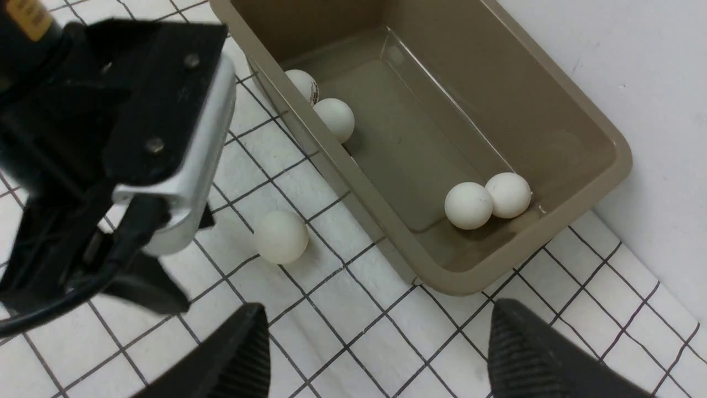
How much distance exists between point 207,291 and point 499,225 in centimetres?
24.9

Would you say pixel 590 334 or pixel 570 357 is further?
pixel 590 334

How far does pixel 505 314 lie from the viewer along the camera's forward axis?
0.350 ft

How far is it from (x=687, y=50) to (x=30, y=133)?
15.94 inches

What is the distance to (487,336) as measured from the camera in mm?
397

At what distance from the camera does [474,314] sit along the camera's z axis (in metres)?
0.404

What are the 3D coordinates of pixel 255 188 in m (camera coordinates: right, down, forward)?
(-0.089, -0.016, 0.409)

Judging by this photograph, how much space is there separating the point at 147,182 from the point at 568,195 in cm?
33.9

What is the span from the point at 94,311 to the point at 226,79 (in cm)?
22.5

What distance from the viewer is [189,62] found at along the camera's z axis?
19.2 centimetres

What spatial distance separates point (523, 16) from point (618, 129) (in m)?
0.128

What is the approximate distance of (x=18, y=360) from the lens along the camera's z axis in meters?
0.312

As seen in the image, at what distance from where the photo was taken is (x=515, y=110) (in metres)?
0.458

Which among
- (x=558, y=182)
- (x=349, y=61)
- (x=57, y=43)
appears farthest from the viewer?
(x=349, y=61)

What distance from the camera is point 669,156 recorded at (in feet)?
1.334

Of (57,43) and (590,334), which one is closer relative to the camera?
(57,43)

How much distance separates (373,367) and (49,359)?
0.212 metres

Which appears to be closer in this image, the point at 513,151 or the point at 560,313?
the point at 560,313

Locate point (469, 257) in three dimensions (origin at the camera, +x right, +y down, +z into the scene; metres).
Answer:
(0.088, 0.042, 0.419)

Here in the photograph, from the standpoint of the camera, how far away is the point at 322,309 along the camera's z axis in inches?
14.75

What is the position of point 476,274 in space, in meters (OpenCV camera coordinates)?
(0.071, 0.042, 0.318)

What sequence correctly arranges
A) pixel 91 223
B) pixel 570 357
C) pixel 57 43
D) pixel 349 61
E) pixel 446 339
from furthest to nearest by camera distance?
pixel 349 61
pixel 446 339
pixel 91 223
pixel 57 43
pixel 570 357

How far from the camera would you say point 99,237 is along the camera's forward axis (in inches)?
8.39
